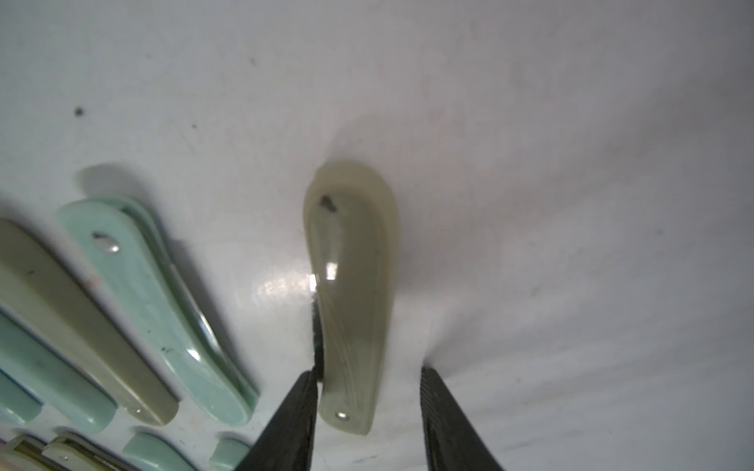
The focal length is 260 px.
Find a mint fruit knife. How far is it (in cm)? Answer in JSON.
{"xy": [111, 226], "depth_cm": 7.1}
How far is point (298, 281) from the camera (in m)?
0.080
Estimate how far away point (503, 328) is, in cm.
8.0
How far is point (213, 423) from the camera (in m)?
0.134
